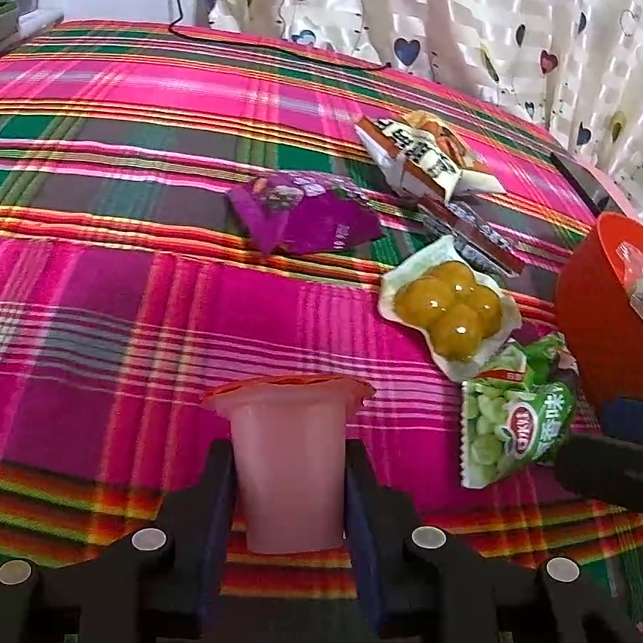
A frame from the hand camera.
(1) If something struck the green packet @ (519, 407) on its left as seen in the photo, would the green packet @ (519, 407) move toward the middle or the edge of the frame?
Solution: the edge
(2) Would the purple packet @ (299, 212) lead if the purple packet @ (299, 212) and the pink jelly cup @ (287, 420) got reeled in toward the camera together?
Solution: no
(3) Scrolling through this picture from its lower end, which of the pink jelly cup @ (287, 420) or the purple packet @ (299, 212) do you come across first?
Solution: the pink jelly cup
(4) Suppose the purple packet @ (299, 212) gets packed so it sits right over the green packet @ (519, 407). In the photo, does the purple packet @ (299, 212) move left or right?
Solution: right
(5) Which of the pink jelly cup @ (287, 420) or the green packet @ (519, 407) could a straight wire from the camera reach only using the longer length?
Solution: the green packet
